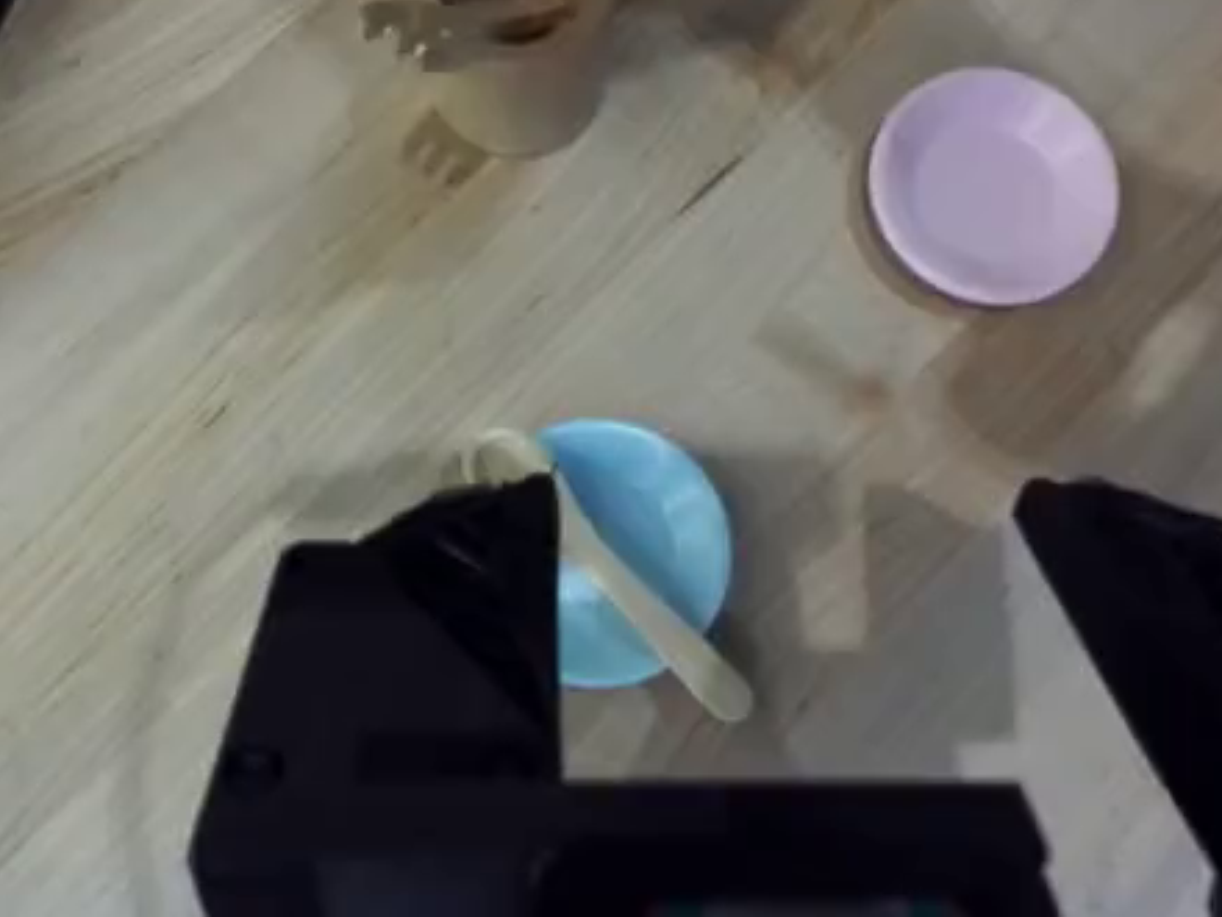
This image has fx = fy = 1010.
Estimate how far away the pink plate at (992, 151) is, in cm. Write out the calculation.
Actual size ≈ 7.9 cm
Edges: (870, 187), (1117, 187)
Apparent size = 1117 - 870 = 247 px
Distance = focal length * actual size / apparent size = 1010 * 7.9 / 247 = 32.3 cm
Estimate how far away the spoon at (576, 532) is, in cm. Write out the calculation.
Actual size ≈ 10.7 cm
Edges: (479, 439), (750, 698)
Apparent size = sqrt((750 - 479)^2 + (698 - 439)^2) = 375 px
Distance = focal length * actual size / apparent size = 1010 * 10.7 / 375 = 28.8 cm
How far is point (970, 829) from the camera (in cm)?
9.3
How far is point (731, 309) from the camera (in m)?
0.324
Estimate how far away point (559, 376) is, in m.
0.319
